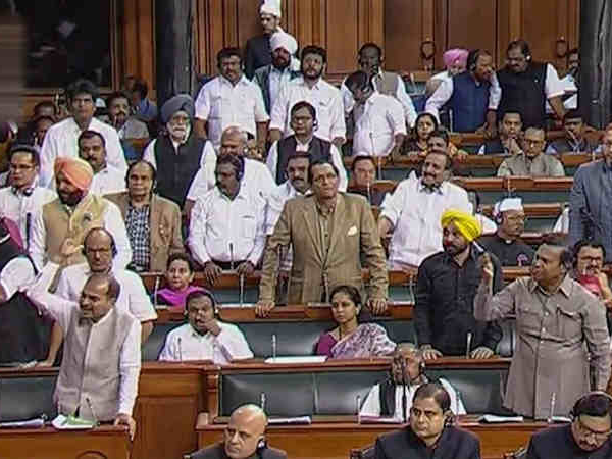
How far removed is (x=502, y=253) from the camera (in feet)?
29.0

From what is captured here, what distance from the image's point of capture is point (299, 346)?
8156mm

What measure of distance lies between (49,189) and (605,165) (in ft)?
10.1

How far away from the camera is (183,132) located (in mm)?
9734

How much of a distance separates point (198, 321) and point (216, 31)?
8.10 m

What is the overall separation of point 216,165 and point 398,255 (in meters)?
1.18

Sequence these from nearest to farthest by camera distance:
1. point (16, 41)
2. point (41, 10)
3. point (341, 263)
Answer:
point (16, 41) → point (341, 263) → point (41, 10)

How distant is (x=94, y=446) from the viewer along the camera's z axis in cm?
640

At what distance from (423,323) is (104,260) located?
1669 mm

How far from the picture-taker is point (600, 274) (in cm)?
801

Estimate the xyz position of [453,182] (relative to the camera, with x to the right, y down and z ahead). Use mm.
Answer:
(970, -312, 10309)

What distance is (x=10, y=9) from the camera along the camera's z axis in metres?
4.76

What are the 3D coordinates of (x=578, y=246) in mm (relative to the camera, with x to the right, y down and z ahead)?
(1385, 85, 7962)

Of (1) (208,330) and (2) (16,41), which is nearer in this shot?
(2) (16,41)

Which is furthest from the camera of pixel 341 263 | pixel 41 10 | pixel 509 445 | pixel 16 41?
pixel 41 10

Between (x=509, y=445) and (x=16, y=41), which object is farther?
(x=509, y=445)

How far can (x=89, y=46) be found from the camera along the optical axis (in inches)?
585

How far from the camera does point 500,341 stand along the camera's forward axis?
798cm

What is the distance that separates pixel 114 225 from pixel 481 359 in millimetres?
1873

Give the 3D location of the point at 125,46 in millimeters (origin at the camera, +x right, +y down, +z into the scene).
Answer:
(-1728, -1757, 14996)

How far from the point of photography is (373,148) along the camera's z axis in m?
11.6

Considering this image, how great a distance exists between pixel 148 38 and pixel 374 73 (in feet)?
11.0

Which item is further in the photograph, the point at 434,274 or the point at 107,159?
the point at 107,159
